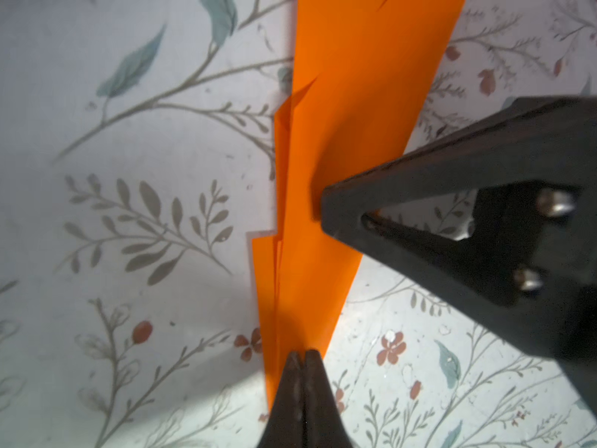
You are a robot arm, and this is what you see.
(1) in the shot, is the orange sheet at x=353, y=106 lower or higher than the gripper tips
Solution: higher
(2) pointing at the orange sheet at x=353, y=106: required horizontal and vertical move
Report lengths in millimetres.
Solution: right 20 / up 81
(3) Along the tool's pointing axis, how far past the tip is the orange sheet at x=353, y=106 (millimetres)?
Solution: 48
